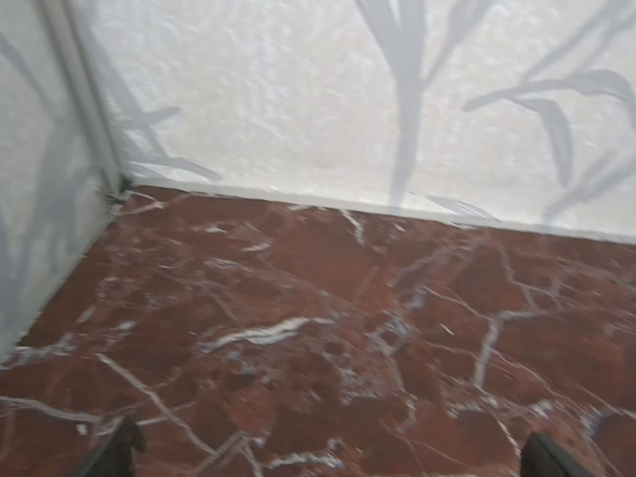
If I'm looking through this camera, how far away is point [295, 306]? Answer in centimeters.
40.6 centimeters

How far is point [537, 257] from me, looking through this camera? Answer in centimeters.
46.6 centimeters

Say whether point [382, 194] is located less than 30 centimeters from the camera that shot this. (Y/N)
N

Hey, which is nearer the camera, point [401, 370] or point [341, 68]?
point [401, 370]

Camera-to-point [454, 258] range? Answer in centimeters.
45.9 centimeters

